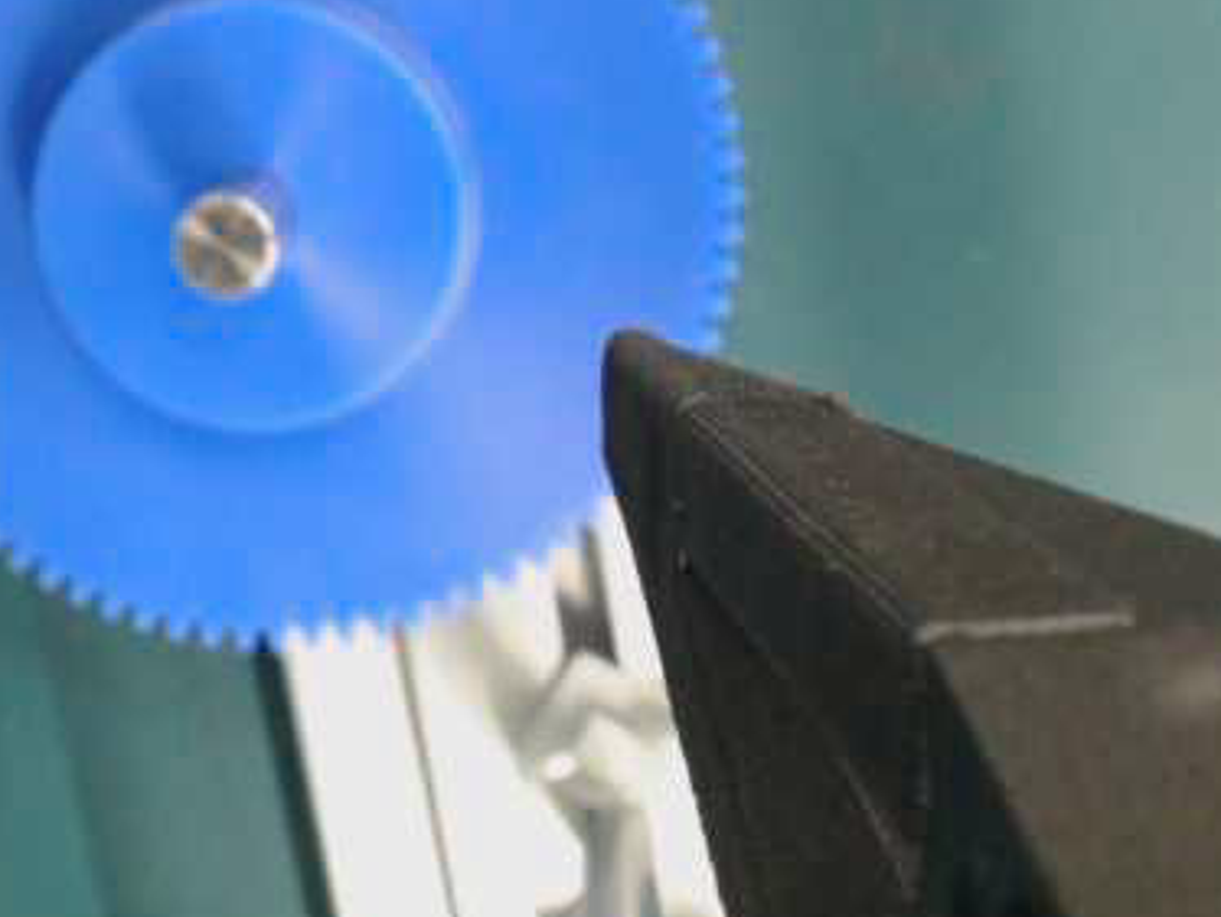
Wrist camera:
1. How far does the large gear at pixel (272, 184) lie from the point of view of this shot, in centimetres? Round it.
It's about 26 cm away.
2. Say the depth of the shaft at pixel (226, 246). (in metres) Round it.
Approximately 0.25 m.
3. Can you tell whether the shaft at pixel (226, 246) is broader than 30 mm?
No
